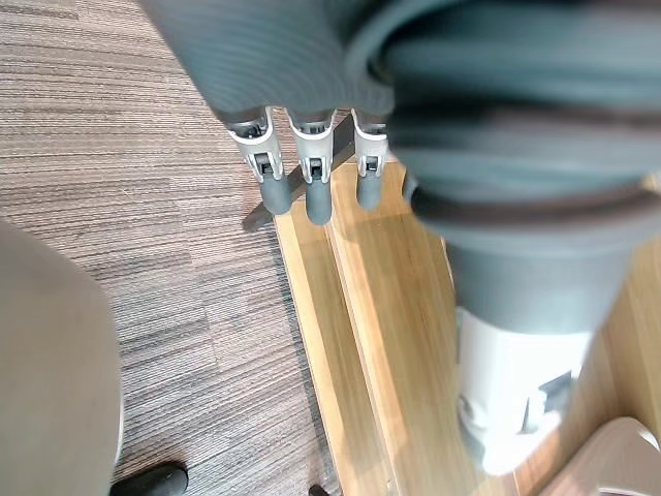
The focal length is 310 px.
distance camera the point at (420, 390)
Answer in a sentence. Its depth is about 15.0 inches.
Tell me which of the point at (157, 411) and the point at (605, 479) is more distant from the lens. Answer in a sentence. The point at (157, 411), it's more distant.
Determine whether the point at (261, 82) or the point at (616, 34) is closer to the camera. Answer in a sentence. It looks like the point at (616, 34) is nearer.
